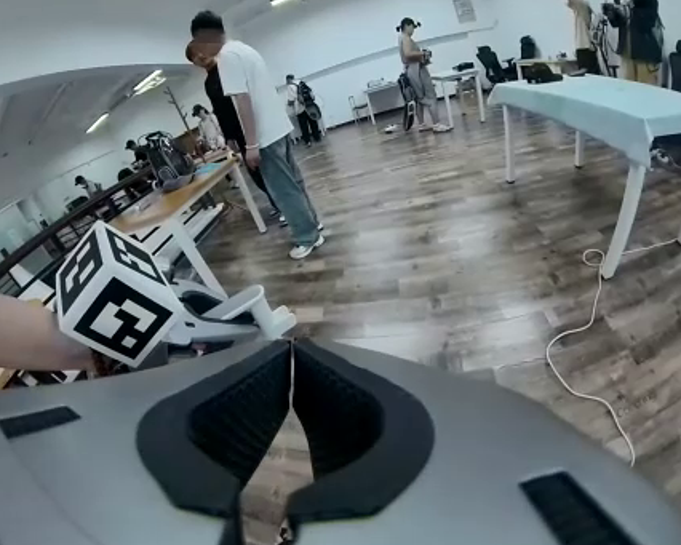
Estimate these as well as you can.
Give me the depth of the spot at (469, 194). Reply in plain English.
The spot at (469, 194) sits 174.8 centimetres from the camera.
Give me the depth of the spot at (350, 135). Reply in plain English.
The spot at (350, 135) sits 433.3 centimetres from the camera.
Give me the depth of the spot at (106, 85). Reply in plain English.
The spot at (106, 85) sits 246.0 centimetres from the camera.
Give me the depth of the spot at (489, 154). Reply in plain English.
The spot at (489, 154) sits 213.8 centimetres from the camera.
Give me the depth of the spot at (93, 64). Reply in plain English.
The spot at (93, 64) sits 96.6 centimetres from the camera.
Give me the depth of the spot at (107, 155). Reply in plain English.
The spot at (107, 155) sits 364.6 centimetres from the camera.
